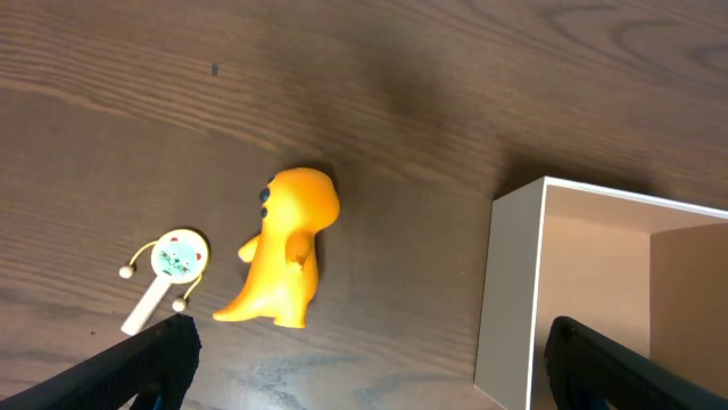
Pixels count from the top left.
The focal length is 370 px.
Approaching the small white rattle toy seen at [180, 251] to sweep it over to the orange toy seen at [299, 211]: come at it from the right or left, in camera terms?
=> Left
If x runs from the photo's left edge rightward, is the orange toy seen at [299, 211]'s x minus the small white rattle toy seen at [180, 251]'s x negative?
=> No
